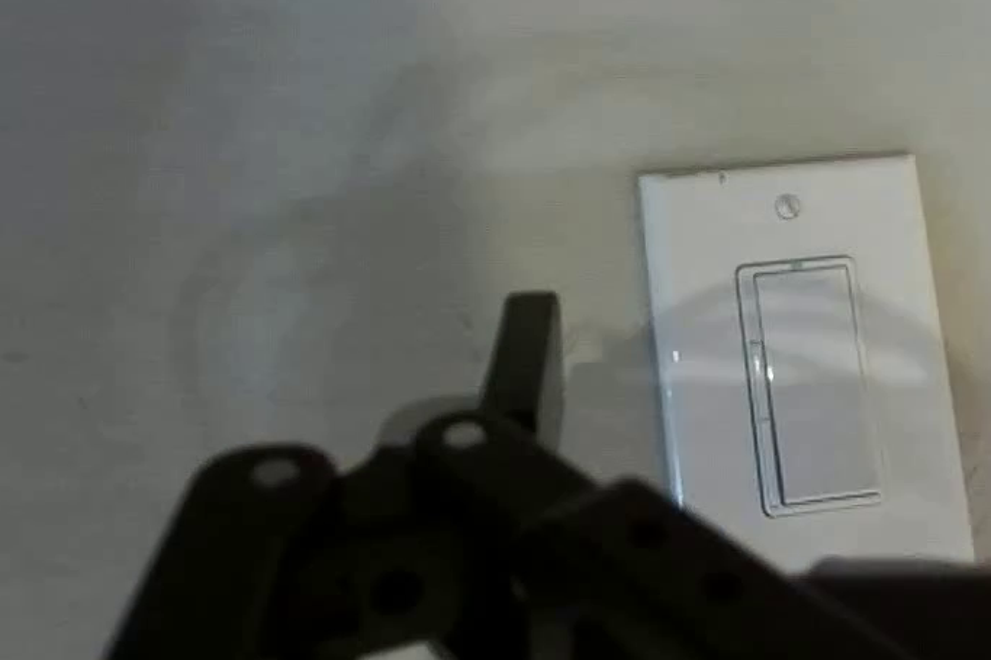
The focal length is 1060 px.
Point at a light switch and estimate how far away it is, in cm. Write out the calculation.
Position in the image: (813, 432)
Endpoints: (793, 261), (823, 508)
Apparent size = √((823 - 793)² + (508 - 261)²) = 249 px
True size ≈ 6.5 cm
Depth = focal length × true size / apparent size = 1060 × 6.5 / 249 = 27.7 cm
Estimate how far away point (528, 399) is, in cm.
12.7
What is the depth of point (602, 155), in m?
0.295
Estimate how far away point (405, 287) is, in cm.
28.2
